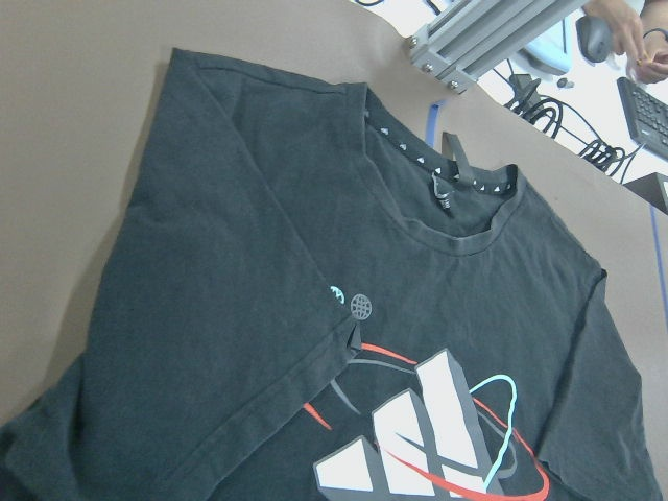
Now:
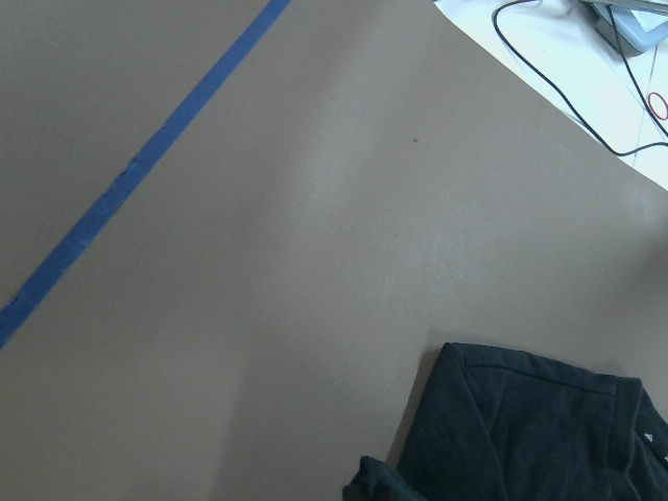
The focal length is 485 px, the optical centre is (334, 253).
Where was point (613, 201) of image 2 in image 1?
[330, 30]
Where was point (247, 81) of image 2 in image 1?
out of view
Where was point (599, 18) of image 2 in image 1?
out of view
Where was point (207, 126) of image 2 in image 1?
out of view
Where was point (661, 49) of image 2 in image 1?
out of view
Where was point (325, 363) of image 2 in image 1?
[7, 216]
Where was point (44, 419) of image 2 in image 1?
out of view
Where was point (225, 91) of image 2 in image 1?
out of view
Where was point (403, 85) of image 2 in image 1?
out of view
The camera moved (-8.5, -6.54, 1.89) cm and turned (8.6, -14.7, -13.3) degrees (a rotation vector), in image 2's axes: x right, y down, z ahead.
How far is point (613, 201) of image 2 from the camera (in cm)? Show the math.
Same point in image 1: (330, 30)
Lens distortion: small
Without the rotation = (330, 30) rotated by (-8.6, 14.7, 13.3) degrees = (496, 125)
Parallax in x = 496 - 613 = -117 px
Pixels from centre = 496 - 334 = 162 px
Depth = (focal length · move right - pixels from centre · move ahead) / parallax = (485 · (-8.5) - 162 · 1.89) / (-117) = (-4122.5 - 306.18) / (-117) = -4428.68 / (-117) = 37.9 cm
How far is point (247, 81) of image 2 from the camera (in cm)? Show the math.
Same point in image 1: out of view, so can't triangulate
Depth by eye ≈ 27.8 cm
